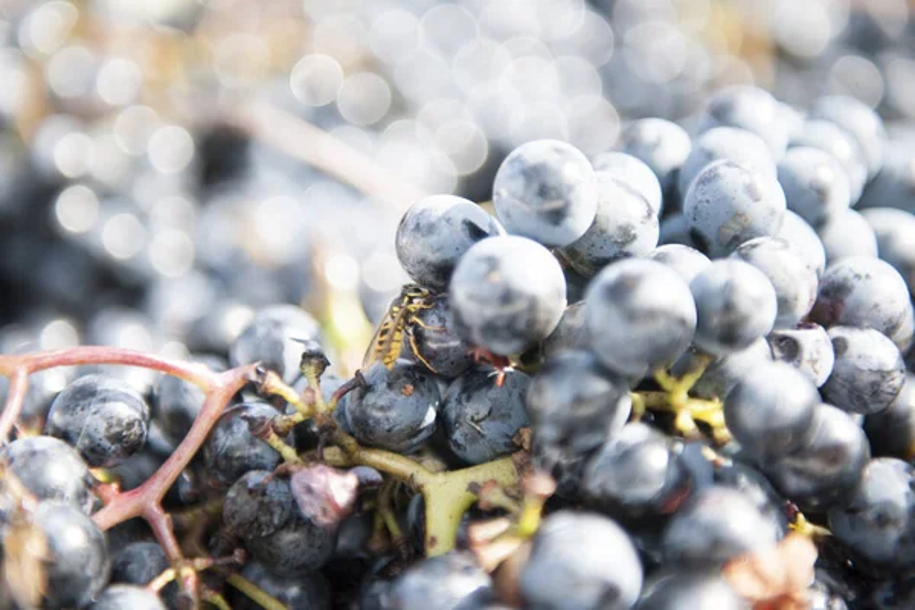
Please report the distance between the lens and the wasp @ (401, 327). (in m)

0.167

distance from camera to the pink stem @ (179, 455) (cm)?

16.9

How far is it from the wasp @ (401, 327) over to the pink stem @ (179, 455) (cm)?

3.2

